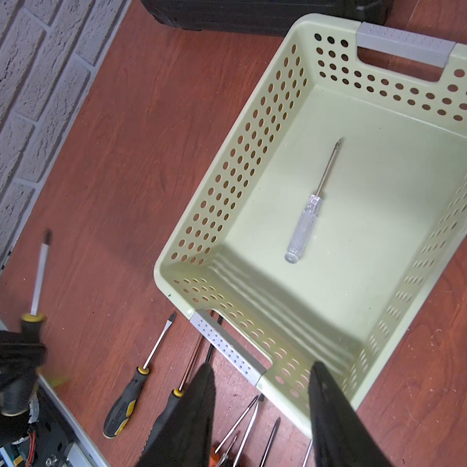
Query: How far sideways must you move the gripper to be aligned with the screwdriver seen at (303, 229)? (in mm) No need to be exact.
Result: 39 mm right.
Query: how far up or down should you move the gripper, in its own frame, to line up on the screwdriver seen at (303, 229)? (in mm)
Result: 42 mm down.
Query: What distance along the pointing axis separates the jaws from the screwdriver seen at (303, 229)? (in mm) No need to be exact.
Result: About 202 mm.
